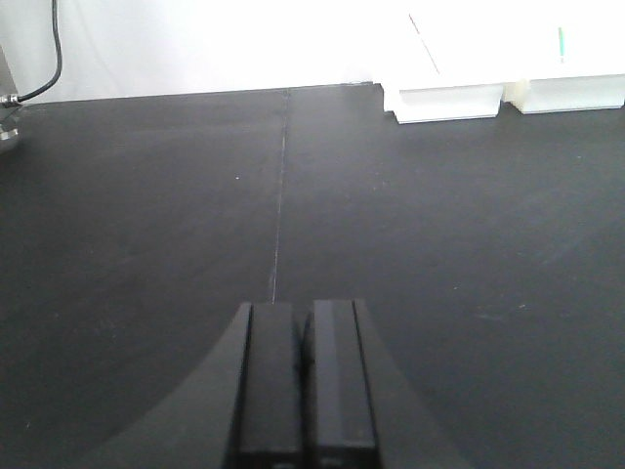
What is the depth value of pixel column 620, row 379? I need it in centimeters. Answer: Estimated at 27.7 cm.
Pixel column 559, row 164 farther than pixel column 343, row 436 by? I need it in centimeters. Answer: Close to 43.8 cm.
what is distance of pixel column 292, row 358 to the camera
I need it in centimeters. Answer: It's roughly 9.3 cm from the lens.
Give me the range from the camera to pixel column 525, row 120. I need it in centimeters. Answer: It's roughly 62.0 cm from the lens.
